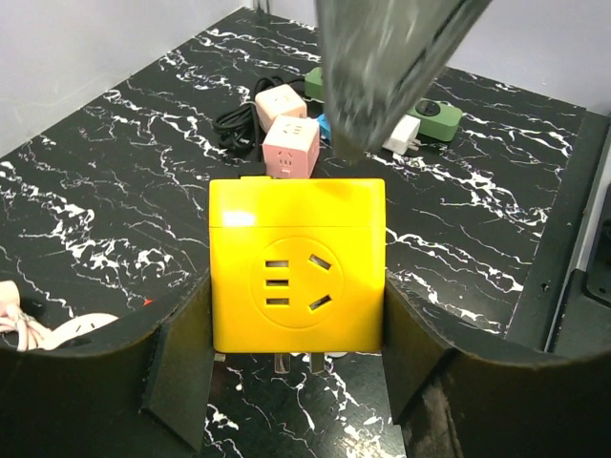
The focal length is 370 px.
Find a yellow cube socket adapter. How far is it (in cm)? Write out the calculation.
Position in the image: (298, 262)
Opposite edges: (210, 264), (385, 264)
Apparent size = 385 - 210 = 175 px
True size: about 5.9 cm
Distance = focal length * true size / apparent size = 370 * 5.9 / 175 = 12.5 cm
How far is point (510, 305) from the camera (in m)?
0.394
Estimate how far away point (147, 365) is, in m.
0.077
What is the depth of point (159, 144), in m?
0.555
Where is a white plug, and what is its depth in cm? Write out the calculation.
Position in the image: (401, 138)
Opposite edges: (394, 153), (418, 118)
Apparent size = sqrt((418 - 394)^2 + (153 - 118)^2) = 42 px
True size: about 5.9 cm
Distance = focal length * true size / apparent size = 370 * 5.9 / 42 = 52.0 cm
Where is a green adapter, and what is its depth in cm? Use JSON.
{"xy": [439, 114], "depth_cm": 53.6}
